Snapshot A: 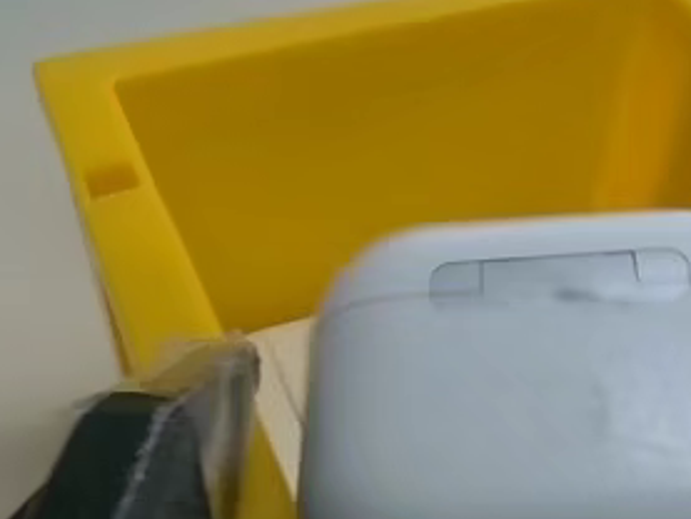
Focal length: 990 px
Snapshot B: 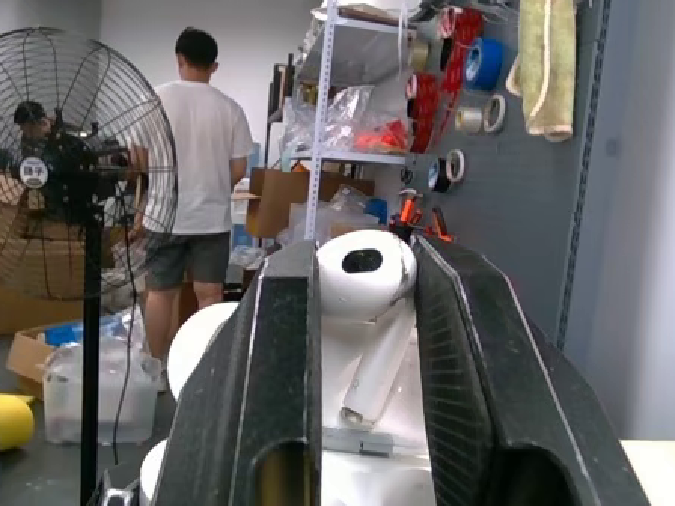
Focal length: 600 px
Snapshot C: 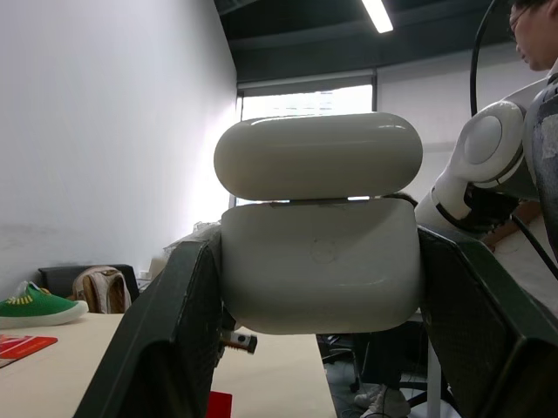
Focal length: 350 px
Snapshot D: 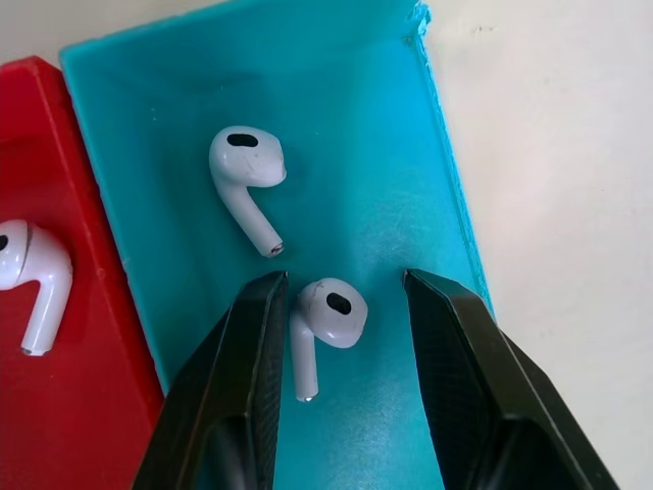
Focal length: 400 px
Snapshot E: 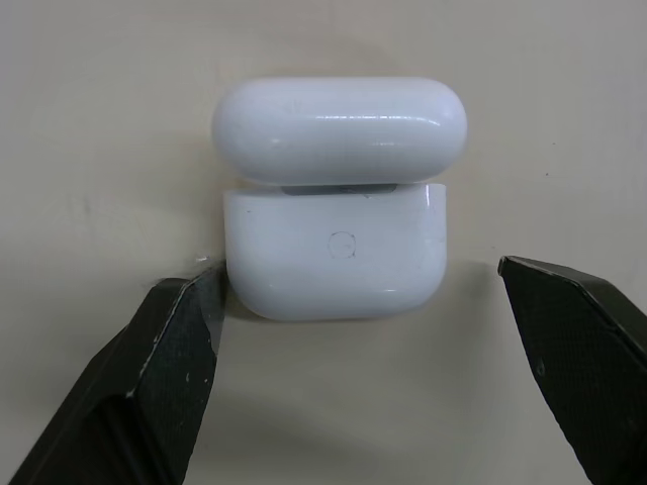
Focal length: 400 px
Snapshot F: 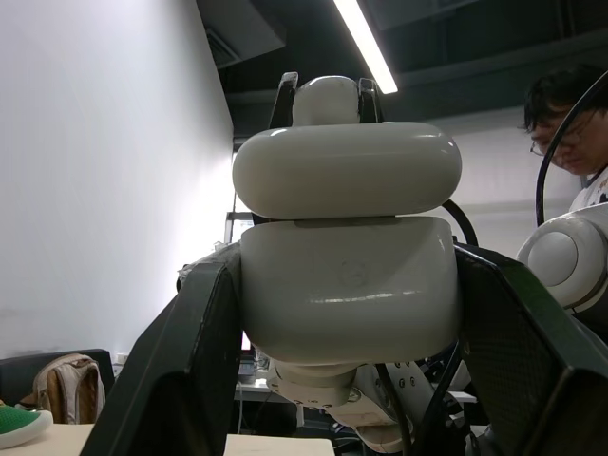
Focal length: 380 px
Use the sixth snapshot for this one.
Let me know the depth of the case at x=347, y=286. 0.083 m.
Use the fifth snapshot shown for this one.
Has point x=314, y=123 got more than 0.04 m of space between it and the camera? Yes.
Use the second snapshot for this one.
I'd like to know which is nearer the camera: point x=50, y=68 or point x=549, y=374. Point x=549, y=374.
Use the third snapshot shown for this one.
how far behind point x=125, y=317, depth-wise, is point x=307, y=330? 0.024 m.
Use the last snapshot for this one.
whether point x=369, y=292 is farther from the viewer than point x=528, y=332 Yes.
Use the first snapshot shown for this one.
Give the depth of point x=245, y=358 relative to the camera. 0.102 m.
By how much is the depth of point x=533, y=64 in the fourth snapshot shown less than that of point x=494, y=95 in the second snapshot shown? 1.075 m.
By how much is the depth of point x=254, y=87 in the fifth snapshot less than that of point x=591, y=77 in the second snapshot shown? 0.860 m.
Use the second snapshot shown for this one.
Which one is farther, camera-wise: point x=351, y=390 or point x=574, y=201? Point x=574, y=201.
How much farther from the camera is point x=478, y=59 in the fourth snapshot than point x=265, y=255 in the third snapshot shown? 0.020 m.
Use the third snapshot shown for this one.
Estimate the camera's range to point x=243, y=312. 0.085 m.
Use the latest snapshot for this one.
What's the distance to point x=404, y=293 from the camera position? 0.082 m.
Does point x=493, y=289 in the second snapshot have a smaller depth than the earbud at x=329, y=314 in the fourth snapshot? Yes.
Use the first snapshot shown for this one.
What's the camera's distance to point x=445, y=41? 0.179 m.
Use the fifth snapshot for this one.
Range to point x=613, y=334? 0.061 m.
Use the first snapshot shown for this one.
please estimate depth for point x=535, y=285 0.092 m.
